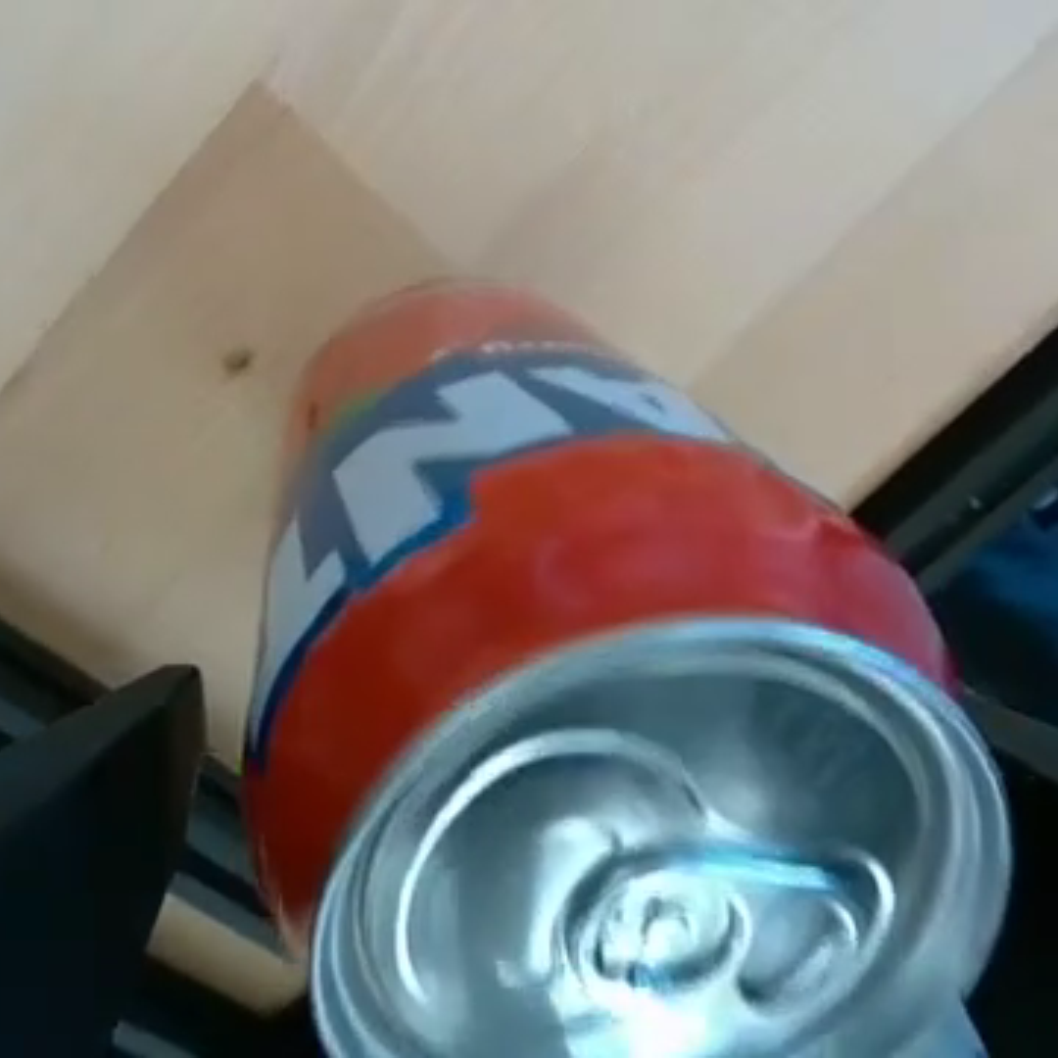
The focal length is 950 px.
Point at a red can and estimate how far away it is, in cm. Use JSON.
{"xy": [571, 677], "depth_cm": 6.2}
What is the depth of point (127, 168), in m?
0.162
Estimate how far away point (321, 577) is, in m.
0.081
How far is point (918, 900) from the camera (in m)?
0.075
